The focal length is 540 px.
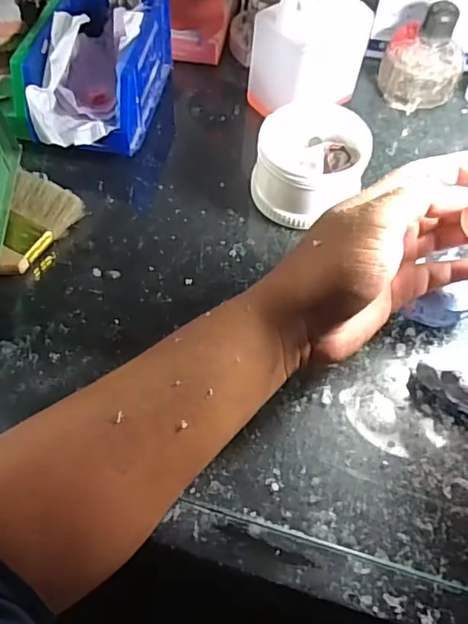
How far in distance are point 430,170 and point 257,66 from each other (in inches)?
9.76

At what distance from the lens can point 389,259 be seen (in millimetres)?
334

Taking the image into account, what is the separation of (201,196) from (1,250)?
7.41 inches

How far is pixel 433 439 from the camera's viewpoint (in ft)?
1.307

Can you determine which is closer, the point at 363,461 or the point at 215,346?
the point at 215,346

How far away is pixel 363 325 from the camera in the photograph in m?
0.368

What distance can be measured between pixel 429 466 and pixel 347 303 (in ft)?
0.472

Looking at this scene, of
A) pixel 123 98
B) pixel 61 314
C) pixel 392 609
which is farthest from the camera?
pixel 123 98

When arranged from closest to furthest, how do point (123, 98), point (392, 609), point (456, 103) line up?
point (392, 609) → point (123, 98) → point (456, 103)

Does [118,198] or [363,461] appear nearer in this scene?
[363,461]

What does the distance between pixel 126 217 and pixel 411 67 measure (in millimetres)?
310

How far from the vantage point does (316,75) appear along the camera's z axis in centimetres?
52.0

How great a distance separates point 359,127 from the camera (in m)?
0.480

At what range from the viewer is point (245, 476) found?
0.374 metres

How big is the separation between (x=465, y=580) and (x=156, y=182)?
40.1 centimetres

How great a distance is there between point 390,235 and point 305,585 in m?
0.222

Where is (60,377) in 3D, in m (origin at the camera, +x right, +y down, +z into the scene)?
(-0.136, 0.051, 0.404)

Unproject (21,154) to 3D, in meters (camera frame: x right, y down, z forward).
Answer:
(-0.201, -0.148, 0.496)

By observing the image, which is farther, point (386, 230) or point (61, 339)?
point (61, 339)

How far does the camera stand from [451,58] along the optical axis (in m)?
0.556

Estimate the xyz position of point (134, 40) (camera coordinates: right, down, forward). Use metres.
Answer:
(-0.092, -0.243, 0.492)

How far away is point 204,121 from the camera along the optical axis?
0.573 m

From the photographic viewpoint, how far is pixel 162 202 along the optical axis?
50.5 centimetres
